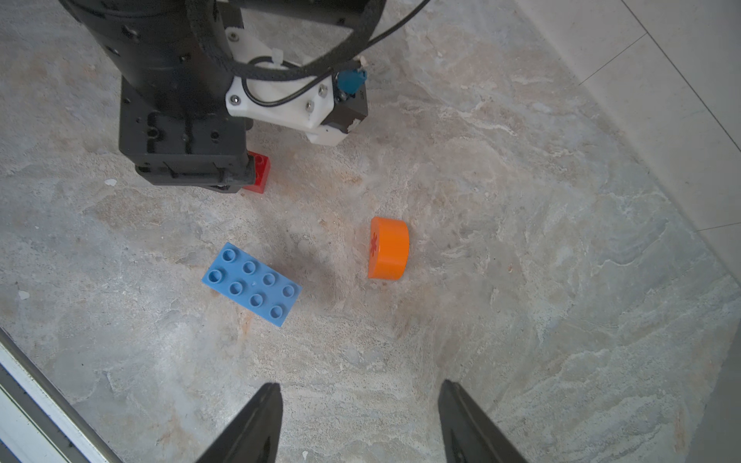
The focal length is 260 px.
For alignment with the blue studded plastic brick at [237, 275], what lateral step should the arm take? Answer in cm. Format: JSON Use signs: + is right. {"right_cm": -9.0}
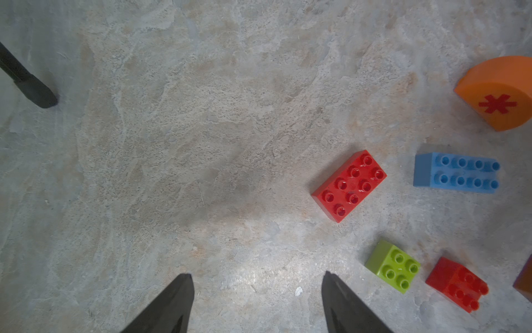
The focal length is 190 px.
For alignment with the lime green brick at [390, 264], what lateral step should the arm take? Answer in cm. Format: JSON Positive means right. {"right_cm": 12.3}
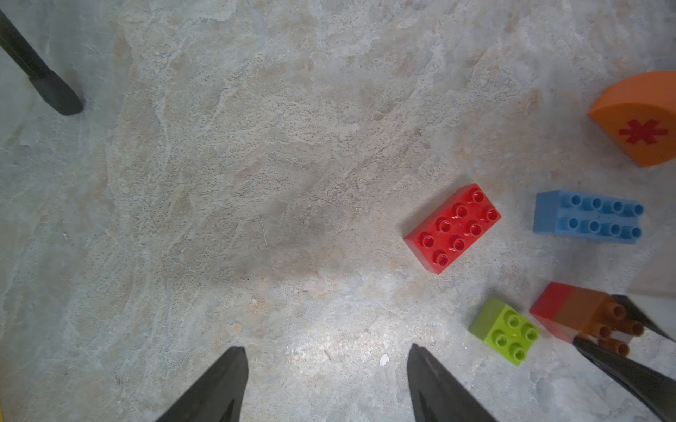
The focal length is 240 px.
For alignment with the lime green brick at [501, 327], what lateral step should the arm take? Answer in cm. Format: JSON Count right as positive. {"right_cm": 12.7}
